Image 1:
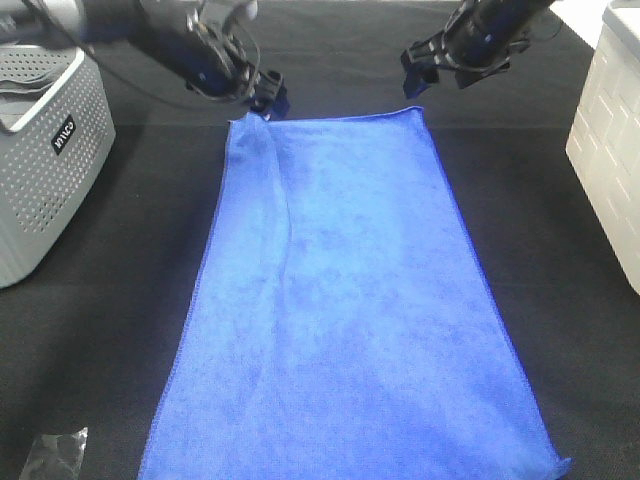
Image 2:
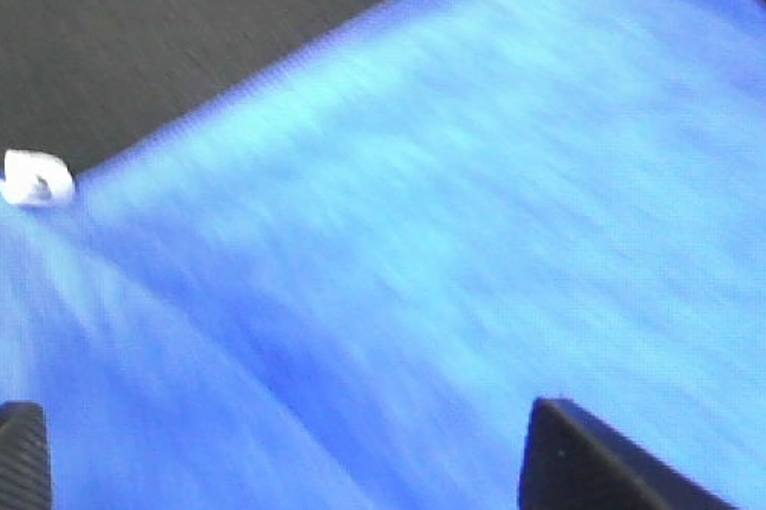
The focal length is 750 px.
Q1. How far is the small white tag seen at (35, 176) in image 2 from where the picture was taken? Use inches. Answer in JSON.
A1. {"answer_in": 9.5}

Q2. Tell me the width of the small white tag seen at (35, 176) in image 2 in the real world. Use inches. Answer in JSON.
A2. {"answer_in": 0.9}

